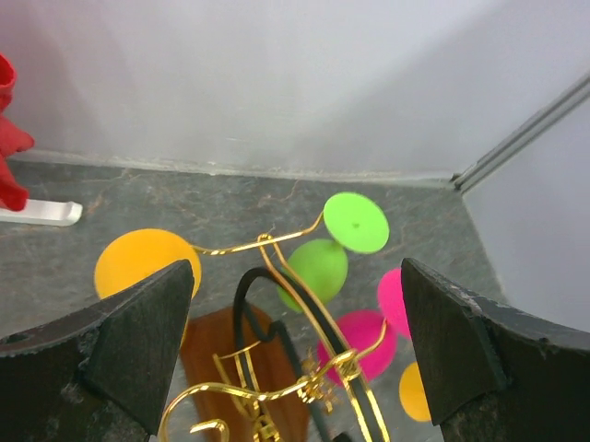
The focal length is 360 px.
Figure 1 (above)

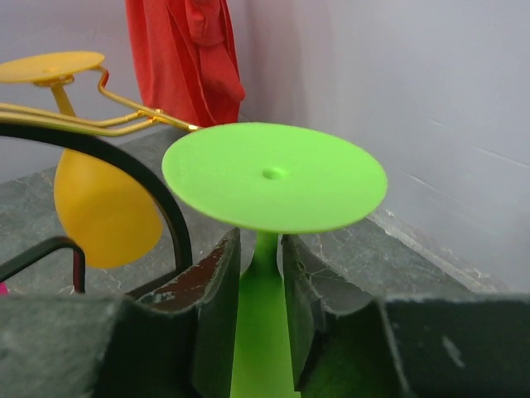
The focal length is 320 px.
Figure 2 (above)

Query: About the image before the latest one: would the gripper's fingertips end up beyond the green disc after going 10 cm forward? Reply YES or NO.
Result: NO.
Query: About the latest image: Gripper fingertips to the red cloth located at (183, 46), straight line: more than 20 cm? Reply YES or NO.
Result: YES.
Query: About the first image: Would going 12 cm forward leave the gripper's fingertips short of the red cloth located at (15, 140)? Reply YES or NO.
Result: YES.
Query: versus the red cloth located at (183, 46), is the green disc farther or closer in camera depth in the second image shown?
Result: Closer.
